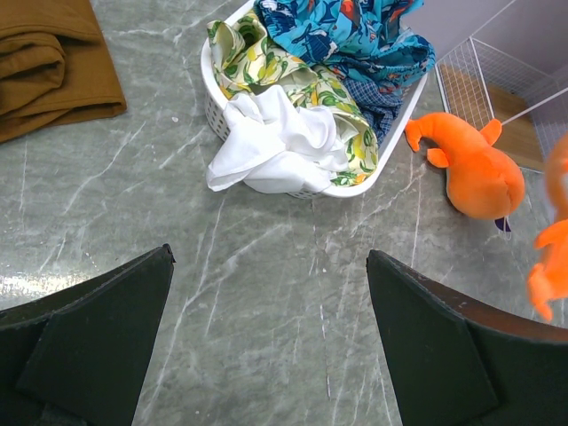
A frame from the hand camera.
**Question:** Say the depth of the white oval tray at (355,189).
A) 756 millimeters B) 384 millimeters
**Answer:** B)

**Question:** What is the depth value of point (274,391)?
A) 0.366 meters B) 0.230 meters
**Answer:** A)

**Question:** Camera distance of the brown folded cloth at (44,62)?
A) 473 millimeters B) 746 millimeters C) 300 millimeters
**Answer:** C)

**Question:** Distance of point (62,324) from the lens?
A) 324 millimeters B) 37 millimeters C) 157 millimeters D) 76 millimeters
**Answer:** D)

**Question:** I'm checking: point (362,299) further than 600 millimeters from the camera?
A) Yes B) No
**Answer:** B)

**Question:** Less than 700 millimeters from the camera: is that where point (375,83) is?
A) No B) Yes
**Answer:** B)

